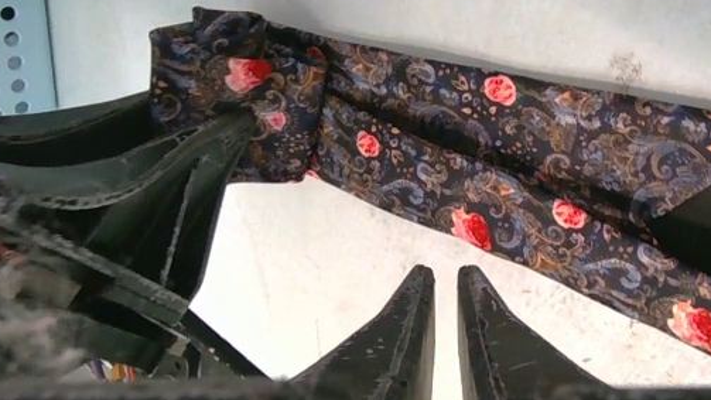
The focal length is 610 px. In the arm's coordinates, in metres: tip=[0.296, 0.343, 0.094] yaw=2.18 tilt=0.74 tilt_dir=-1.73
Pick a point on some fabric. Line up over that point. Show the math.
Fabric: at (571, 175)
Going straight down, the gripper lands at: (572, 179)
Error right in the picture ~ -0.001 m
Error up in the picture ~ 0.001 m
Picture right, in the arm's axes = (cos(yaw), sin(yaw)) = (cos(2.18), sin(2.18)) = (-0.572, 0.820)
Picture up, in the arm's axes = (-sin(yaw), cos(yaw)) = (-0.820, -0.572)
Move = error right * picture right + error up * picture up = -0.001 * (-0.572, 0.820) + 0.001 * (-0.820, -0.572) = (0.000, -0.001) m
New position = tip + move = (0.296, 0.343) + (0.000, -0.001) = (0.296, 0.342) m
Length of the move = sqrt(0.000**2 + (-0.001)**2) = 0.001 m
Lined up already (within 0.02 m)? 0.001 < 0.02, so yes
